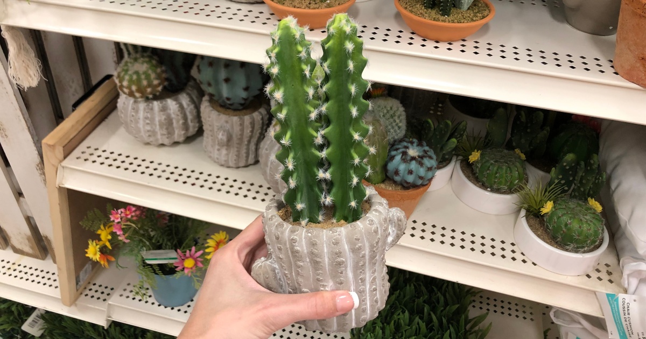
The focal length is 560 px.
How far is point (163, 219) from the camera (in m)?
0.860
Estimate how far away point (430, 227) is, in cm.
72.3
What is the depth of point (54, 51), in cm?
87.1
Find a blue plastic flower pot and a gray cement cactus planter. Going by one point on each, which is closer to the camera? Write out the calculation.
Blue plastic flower pot: pixel (174, 290), depth ≈ 89.5 cm
Gray cement cactus planter: pixel (332, 259), depth ≈ 48.5 cm
Depths: 48.5 < 89.5
Closer: gray cement cactus planter
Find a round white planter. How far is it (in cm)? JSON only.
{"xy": [554, 254], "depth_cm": 65.6}
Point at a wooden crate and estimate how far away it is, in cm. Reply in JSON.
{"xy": [74, 200], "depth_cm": 83.5}
